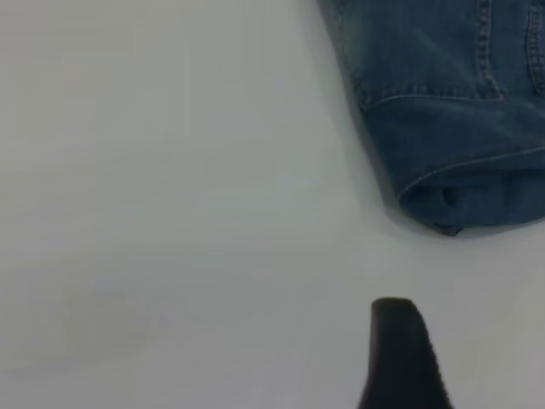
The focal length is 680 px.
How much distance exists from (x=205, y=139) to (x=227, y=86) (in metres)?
0.053

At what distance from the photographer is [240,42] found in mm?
556

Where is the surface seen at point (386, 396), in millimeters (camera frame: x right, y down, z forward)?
(15, 26, 93)

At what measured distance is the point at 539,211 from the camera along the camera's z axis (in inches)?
19.35

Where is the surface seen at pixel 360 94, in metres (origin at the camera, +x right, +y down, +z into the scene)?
(0.067, -0.084, 0.515)

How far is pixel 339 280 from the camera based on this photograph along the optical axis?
476mm

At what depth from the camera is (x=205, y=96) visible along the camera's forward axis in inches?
20.75

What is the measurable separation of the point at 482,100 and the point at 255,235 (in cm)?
19.2

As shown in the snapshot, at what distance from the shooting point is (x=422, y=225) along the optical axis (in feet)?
1.652

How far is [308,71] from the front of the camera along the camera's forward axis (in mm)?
553

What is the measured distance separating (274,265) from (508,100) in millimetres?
211

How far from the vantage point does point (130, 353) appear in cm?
43.2

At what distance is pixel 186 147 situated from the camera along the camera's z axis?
505 millimetres

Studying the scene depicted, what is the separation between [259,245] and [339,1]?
0.699 ft

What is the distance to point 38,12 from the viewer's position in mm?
541

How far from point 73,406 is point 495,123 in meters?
0.335

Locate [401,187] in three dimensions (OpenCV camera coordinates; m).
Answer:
(0.091, -0.012, 0.481)

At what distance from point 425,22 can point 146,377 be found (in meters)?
0.325
